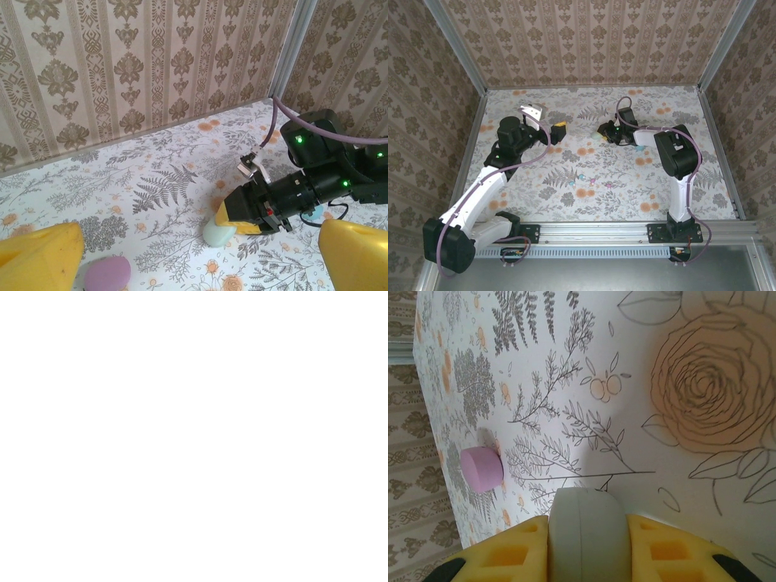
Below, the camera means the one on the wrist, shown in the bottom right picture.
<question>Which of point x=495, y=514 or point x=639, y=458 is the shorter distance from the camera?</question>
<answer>Pretty sure it's point x=639, y=458.</answer>
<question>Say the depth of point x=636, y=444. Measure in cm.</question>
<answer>About 9.9 cm.</answer>
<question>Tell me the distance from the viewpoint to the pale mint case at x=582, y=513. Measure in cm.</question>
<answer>8.2 cm.</answer>
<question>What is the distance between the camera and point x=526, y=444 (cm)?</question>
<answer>18.1 cm from the camera.</answer>
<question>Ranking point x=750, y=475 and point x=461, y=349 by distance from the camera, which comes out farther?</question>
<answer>I'd go with point x=461, y=349.</answer>
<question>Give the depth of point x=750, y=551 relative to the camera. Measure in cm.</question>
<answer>Point x=750, y=551 sits about 7.3 cm away.</answer>
